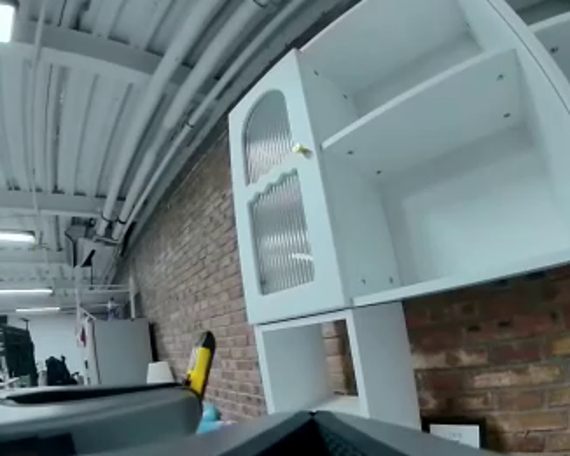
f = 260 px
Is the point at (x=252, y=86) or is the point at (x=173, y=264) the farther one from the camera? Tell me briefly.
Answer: The point at (x=173, y=264).
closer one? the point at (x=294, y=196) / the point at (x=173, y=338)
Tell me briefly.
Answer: The closer one is the point at (x=294, y=196).
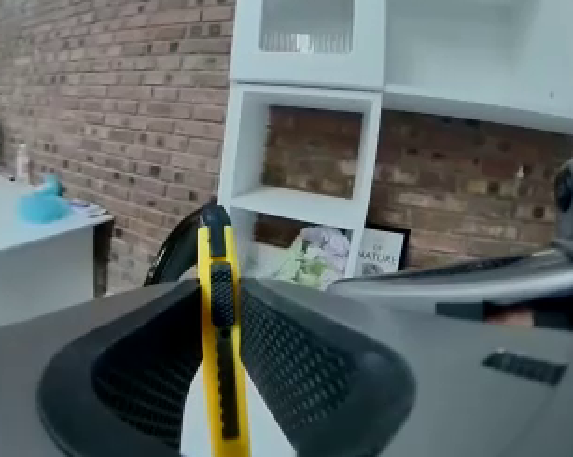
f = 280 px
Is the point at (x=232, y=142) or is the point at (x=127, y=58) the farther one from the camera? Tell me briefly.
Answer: The point at (x=127, y=58).
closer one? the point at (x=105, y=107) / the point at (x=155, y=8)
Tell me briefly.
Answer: The closer one is the point at (x=155, y=8).
